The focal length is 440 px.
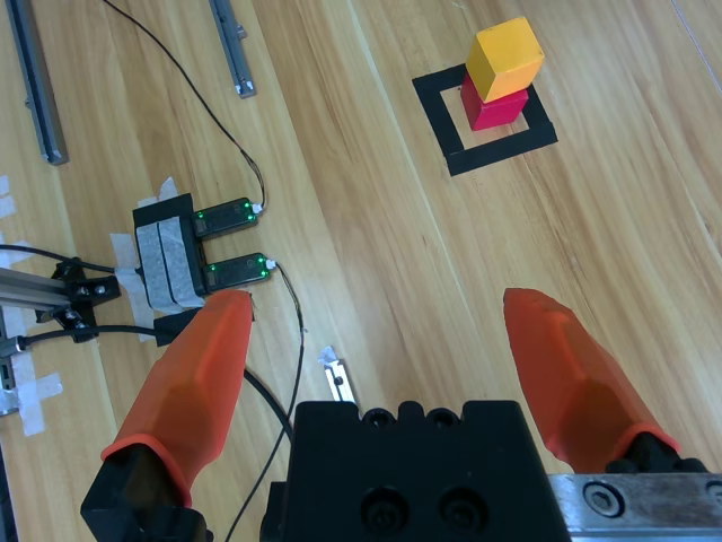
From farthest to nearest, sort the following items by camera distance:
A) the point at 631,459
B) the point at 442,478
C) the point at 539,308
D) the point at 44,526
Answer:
1. the point at 44,526
2. the point at 539,308
3. the point at 631,459
4. the point at 442,478

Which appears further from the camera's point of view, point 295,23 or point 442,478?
point 295,23

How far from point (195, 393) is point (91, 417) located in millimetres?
345

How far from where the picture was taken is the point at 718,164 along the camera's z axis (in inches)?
15.09

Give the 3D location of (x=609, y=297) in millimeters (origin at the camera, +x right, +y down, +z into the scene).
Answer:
(210, 14, 371)

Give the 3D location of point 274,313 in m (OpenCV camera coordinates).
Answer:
(-0.074, 0.028, 0.382)

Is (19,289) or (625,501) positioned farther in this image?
(19,289)

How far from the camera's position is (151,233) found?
378mm

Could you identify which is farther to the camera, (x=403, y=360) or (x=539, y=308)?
(x=403, y=360)

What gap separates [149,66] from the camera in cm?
42.4

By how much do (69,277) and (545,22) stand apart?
49.2cm

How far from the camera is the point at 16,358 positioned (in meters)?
0.38

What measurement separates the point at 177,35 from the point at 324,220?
0.24 meters

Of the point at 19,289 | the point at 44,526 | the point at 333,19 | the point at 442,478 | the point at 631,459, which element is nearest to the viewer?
the point at 442,478

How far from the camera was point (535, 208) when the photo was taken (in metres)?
0.39

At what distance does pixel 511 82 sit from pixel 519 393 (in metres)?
0.25

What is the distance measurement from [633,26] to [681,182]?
0.15m

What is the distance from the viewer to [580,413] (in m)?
0.10

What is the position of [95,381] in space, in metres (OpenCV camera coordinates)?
(-0.229, 0.087, 0.379)

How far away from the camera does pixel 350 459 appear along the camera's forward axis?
0.234 ft

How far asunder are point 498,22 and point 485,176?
6.14 inches

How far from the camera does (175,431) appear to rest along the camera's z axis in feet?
0.31

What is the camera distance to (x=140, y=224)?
0.40 m
